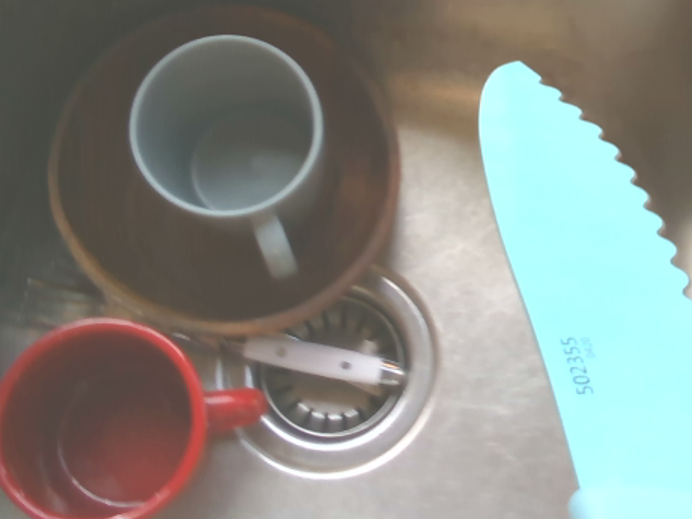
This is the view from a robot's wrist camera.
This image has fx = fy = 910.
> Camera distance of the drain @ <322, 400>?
About 0.505 metres
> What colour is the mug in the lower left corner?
The mug is red.
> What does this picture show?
It shows a metal sink holding two mugs, a round brown wooden dish and a white-handled utensil, with a light blue serrated blade on the right.
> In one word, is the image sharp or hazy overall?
Hazy
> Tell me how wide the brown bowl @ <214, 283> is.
About 0.173 metres
